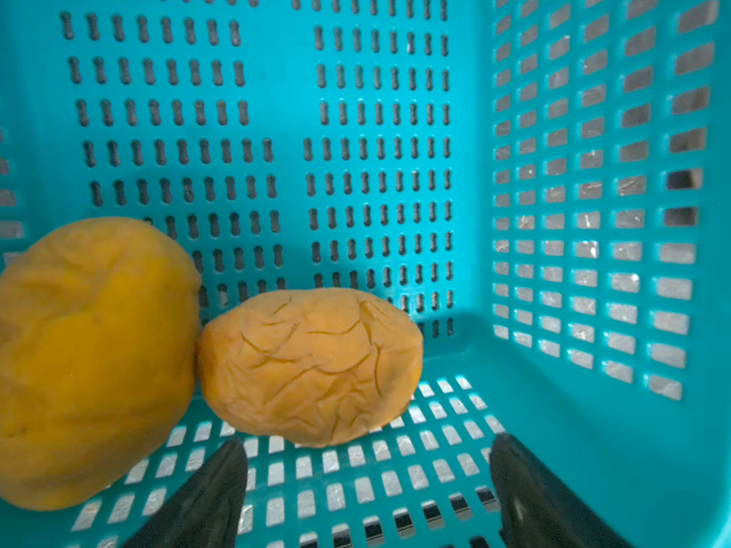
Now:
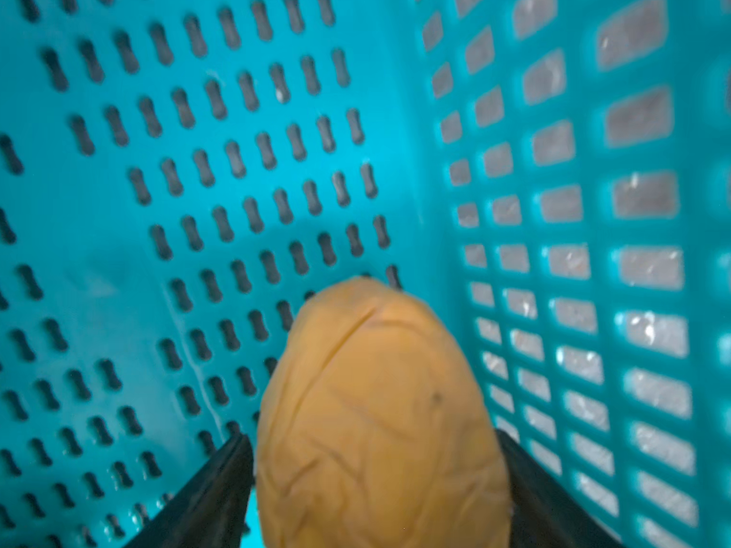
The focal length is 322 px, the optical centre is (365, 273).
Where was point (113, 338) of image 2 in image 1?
[277, 128]
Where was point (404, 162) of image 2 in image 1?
[467, 75]
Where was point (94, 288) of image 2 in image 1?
[276, 92]
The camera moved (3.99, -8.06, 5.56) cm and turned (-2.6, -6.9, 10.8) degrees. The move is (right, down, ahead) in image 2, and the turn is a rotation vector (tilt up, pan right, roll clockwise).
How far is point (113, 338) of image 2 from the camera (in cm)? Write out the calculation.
In image 1: (277, 128)
Lens distortion: small, but non-square pixels can throw off triangulation
Depth ≈ 9.5 cm
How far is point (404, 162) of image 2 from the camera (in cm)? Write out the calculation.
In image 1: (467, 75)
Lens distortion: small, but non-square pixels can throw off triangulation
Depth ≈ 9.8 cm
